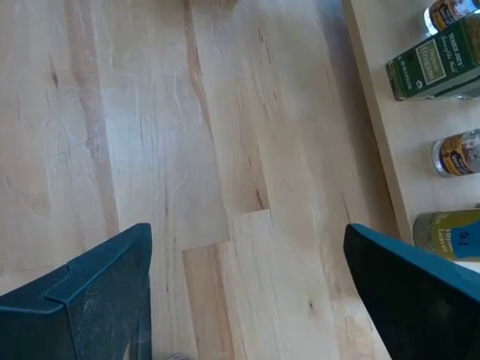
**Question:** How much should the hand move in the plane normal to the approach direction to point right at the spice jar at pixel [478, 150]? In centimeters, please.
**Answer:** 22.4 cm right, then 2.1 cm down

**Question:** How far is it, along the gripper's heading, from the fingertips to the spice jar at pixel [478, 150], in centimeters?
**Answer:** approximately 18.6 cm

